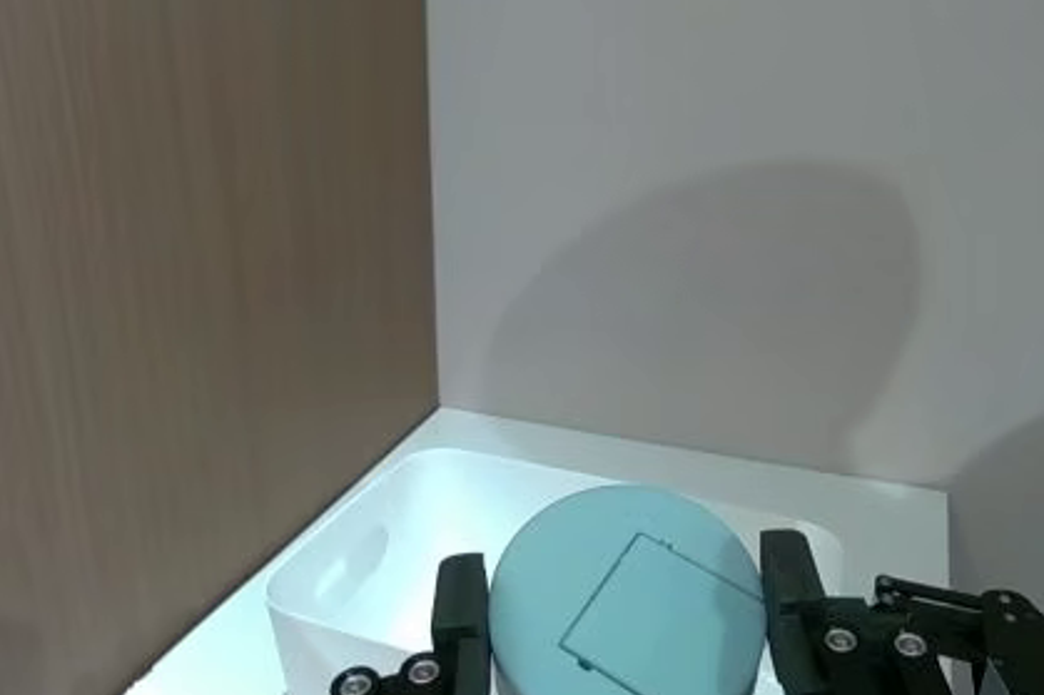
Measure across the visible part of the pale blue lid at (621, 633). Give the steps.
Real size ≈ 4.7 cm
Endpoints: (494, 643), (763, 624)
Size in the image = √((763 − 494)² + (643 − 624)²) = 270 px
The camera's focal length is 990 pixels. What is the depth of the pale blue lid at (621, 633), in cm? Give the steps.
Distance from the camera = focal length × real size ÷ size in the image = 990 × 4.7 ÷ 270 = 17.2 cm
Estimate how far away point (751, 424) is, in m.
0.89
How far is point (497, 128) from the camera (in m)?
0.89
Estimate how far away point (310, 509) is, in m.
0.81
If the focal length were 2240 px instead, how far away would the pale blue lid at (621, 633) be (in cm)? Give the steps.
Distance from the camera = focal length × real size ÷ size in the image = 2240 × 4.7 ÷ 270 = 39.0 cm
